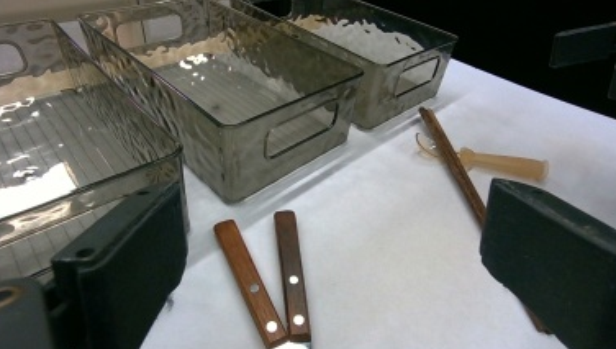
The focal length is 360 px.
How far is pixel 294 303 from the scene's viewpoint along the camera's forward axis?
0.22m

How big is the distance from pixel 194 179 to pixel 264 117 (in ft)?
0.31

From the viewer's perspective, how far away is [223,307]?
221mm

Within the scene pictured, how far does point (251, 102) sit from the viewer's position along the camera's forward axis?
1.320ft

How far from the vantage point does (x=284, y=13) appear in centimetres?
54.6

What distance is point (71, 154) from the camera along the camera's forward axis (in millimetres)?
306

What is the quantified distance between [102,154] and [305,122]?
0.20m

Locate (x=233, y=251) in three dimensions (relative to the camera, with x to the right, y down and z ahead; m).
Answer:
(-0.051, 0.052, 0.241)

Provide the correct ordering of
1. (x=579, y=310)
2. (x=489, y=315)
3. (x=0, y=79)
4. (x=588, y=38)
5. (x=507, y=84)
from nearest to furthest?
(x=579, y=310)
(x=489, y=315)
(x=588, y=38)
(x=0, y=79)
(x=507, y=84)

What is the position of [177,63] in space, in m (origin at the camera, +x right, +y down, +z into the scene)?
(-0.170, -0.146, 0.459)

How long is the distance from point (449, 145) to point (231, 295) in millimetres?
259

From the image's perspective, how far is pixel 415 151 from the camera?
368 millimetres

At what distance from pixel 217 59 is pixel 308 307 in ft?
1.21

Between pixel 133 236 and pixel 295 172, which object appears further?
pixel 295 172

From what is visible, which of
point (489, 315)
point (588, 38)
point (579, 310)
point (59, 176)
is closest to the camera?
point (579, 310)

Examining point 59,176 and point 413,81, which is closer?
point 59,176

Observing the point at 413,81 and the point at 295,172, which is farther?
the point at 413,81

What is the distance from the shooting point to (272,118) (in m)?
0.26

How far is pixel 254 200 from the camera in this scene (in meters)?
0.29

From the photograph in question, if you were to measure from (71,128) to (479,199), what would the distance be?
382 millimetres

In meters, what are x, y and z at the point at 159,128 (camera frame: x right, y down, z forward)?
(-0.095, -0.029, 0.226)

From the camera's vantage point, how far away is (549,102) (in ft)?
1.59

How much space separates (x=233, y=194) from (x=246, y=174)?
20mm
